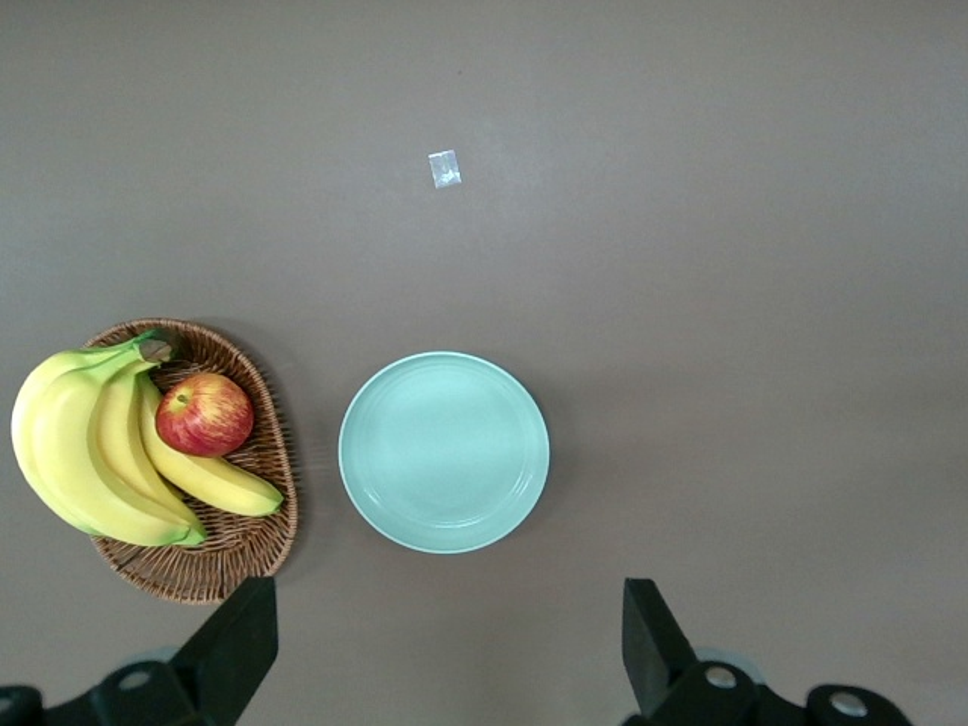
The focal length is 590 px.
If you push the red-yellow apple sideways from its left side, as seen from the camera, does it move toward the gripper or away from the gripper?
toward the gripper
If the red-yellow apple were pushed directly toward the centre of the photo, which way would it move in the image, right or left?
right
